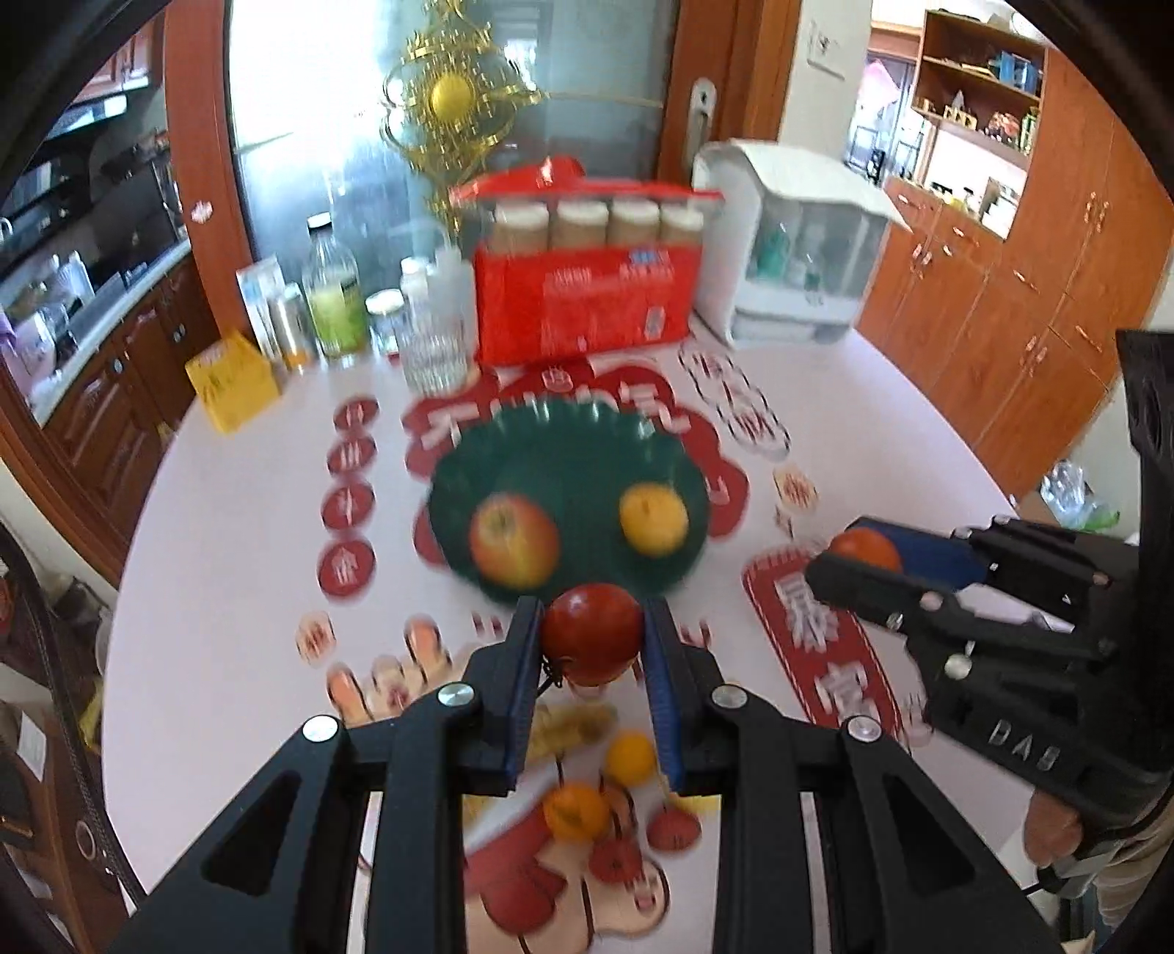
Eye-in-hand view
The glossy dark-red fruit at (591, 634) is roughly 2.7 centimeters across.
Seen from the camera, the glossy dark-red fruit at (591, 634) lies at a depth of 10.7 centimeters.
